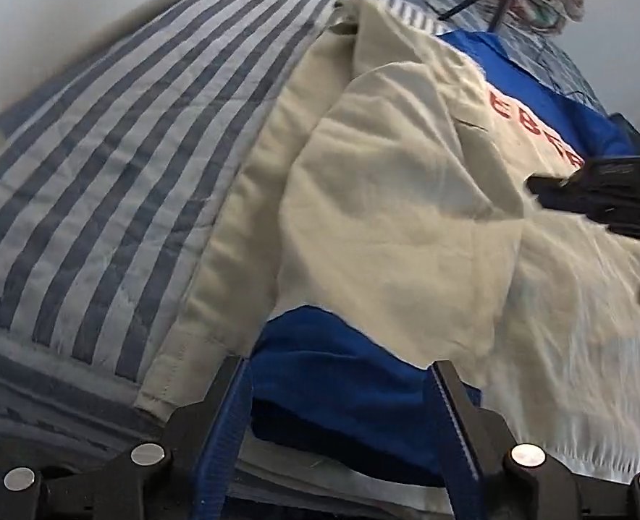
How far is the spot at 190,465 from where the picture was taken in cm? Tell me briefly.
About 7.3 centimeters.
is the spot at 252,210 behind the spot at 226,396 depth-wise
yep
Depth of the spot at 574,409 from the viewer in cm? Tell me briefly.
About 27.7 centimeters.
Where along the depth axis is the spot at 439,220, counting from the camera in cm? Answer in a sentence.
It's roughly 33.4 centimeters from the lens.
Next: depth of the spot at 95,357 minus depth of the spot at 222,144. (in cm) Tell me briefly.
Estimated -11.2 centimeters.
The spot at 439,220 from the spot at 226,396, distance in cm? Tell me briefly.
Approximately 26.9 centimeters.
